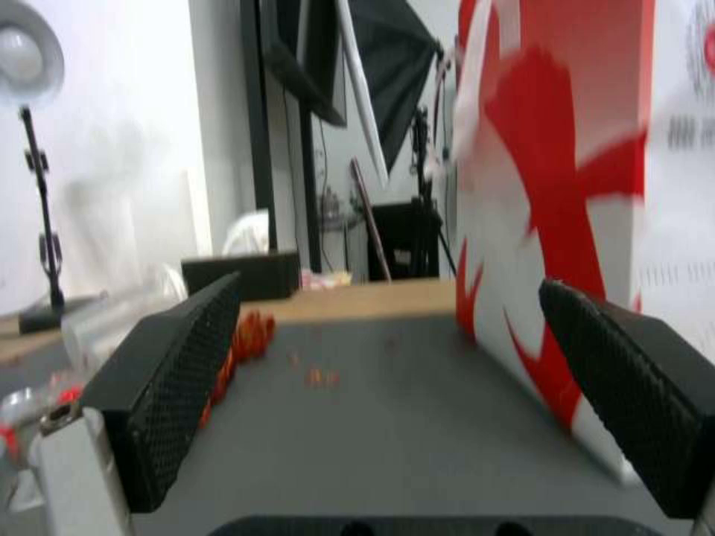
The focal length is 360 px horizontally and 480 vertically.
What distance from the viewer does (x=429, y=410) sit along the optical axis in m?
0.323

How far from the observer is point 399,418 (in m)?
0.319

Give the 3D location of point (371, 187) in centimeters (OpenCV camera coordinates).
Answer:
(9.2, -47.8, 288.4)

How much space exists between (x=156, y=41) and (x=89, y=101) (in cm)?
21.3

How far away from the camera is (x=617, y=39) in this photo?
0.639ft

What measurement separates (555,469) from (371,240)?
8.501 feet

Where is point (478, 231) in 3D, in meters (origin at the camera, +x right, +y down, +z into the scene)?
(0.126, -0.029, 0.383)

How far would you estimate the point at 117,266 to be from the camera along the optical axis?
923 mm

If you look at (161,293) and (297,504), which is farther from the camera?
(161,293)

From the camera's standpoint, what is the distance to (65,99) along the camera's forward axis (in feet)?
2.912

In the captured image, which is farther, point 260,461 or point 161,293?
point 161,293

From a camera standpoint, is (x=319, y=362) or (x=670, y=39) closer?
(x=670, y=39)

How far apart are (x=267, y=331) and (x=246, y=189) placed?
0.602 m

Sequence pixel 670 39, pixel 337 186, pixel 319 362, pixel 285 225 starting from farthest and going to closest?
pixel 337 186 > pixel 285 225 > pixel 319 362 > pixel 670 39

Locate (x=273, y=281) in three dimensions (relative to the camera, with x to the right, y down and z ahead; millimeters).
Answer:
(-179, 20, 755)

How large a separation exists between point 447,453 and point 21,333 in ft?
2.866

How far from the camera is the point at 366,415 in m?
0.327

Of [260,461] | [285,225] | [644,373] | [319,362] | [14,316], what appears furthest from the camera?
[285,225]

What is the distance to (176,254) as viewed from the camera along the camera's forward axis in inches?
33.61

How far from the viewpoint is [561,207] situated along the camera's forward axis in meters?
0.245

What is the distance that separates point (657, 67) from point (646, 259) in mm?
77

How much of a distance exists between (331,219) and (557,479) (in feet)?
5.814

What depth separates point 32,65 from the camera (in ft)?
2.000
